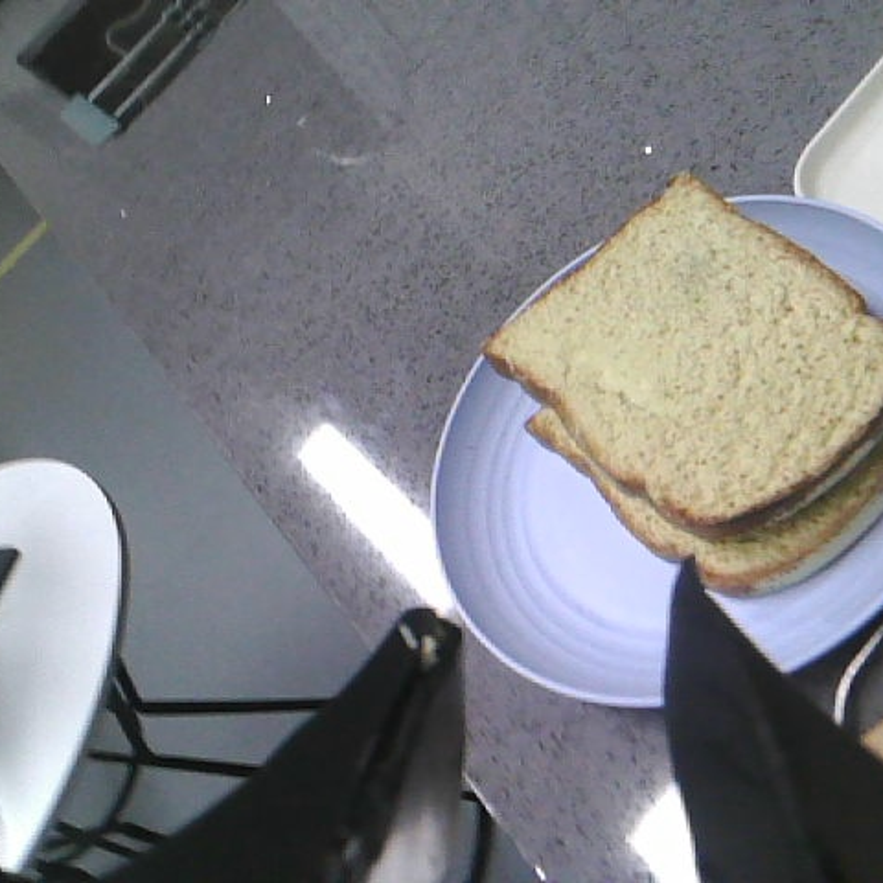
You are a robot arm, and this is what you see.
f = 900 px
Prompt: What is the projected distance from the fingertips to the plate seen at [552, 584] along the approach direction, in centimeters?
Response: The plate seen at [552, 584] is 22.9 cm ahead.

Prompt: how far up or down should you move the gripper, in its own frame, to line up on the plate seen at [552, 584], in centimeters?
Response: Shift 12.4 cm down.

